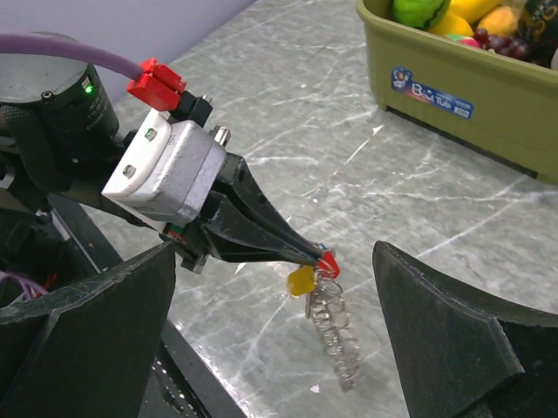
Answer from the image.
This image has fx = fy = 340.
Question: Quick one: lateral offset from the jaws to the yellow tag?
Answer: right: 0.018 meters

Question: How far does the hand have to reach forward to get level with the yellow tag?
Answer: ~0.055 meters

